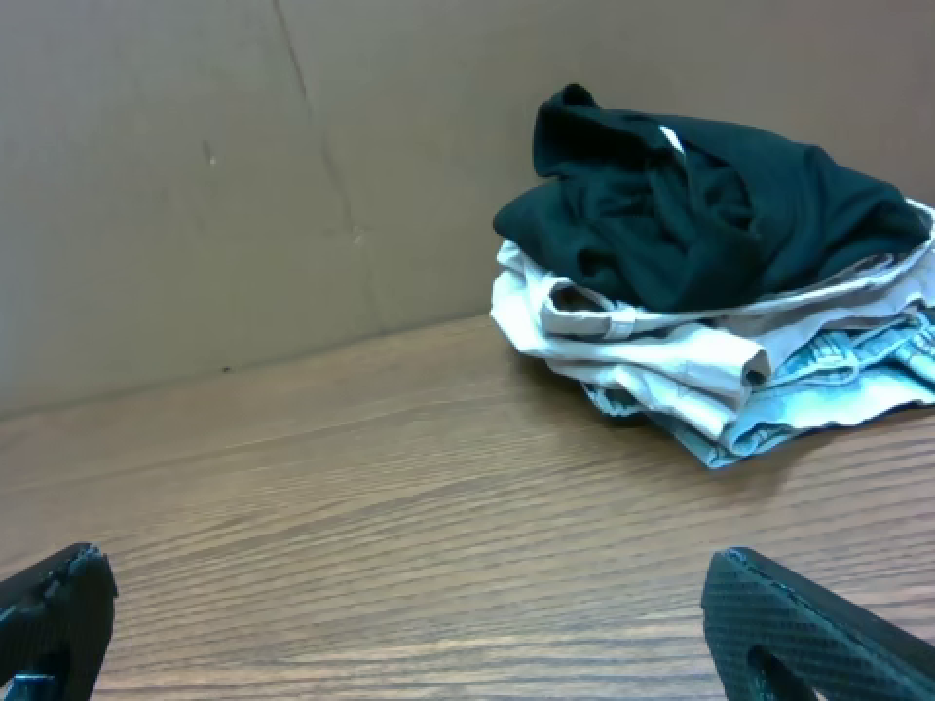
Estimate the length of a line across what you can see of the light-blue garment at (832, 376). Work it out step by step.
Actual size ≈ 5.1 cm
Edge pixels: (822, 334), (845, 424)
Apparent size = √((845 − 822)² + (424 − 334)²) = 93 px
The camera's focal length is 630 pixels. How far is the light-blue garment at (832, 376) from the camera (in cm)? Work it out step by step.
Distance from the camera = focal length × actual size / apparent size = 630 × 5.1 / 93 = 34.5 cm
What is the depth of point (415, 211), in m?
0.578
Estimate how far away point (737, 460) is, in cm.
35.3
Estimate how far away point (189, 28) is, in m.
0.503
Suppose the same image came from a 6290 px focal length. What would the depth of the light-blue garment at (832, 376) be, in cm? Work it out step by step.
Distance from the camera = focal length × actual size / apparent size = 6290 × 5.1 / 93 = 344.9 cm
